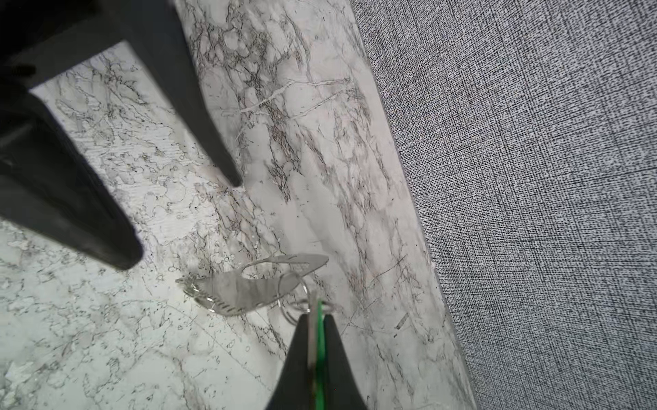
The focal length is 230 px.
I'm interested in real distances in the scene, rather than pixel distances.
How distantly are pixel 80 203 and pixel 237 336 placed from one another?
27.8cm

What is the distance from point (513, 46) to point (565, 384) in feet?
1.90

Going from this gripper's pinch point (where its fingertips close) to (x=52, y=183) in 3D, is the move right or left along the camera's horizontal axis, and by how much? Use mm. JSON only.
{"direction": "left", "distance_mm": 64}

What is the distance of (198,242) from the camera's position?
28.3cm

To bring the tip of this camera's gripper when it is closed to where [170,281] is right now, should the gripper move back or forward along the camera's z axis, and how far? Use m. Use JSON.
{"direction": "forward", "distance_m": 0.165}

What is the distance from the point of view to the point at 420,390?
1.423 feet

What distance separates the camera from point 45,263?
211mm

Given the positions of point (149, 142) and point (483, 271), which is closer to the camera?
point (149, 142)

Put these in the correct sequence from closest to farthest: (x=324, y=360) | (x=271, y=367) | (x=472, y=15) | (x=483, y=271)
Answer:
1. (x=324, y=360)
2. (x=271, y=367)
3. (x=472, y=15)
4. (x=483, y=271)

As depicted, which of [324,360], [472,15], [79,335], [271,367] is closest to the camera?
[324,360]

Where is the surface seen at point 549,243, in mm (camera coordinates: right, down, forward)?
(409, 79, 406)

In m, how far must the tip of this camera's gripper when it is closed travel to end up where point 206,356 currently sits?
0.24

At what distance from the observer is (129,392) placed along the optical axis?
8.81 inches

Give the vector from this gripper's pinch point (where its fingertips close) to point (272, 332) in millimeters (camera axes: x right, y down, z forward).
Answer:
(-60, 121, 215)

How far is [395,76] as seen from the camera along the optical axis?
1.846 ft

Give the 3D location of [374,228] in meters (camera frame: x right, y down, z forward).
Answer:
(0.111, 0.060, 0.456)

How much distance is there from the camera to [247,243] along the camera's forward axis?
31.5 cm

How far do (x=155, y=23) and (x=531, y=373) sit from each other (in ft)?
2.38

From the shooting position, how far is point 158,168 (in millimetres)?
276

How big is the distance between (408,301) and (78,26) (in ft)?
1.75

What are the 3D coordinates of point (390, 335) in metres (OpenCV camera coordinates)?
(0.132, 0.238, 0.420)

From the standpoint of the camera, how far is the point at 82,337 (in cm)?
21.5

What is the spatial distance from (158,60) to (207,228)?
0.26m

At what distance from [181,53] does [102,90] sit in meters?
0.30

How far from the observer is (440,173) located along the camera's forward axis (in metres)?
0.52

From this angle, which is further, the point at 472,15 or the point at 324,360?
the point at 472,15

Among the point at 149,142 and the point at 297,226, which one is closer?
the point at 149,142
